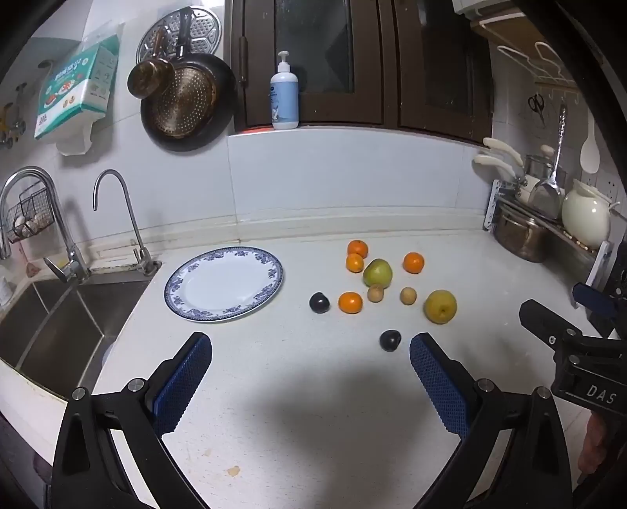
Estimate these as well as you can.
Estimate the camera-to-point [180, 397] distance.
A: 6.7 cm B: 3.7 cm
A
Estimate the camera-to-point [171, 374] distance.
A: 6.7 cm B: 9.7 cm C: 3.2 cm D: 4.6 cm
A
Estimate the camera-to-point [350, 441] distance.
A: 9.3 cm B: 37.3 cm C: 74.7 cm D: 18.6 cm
D
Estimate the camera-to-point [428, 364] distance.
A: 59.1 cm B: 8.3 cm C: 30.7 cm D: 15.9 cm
B
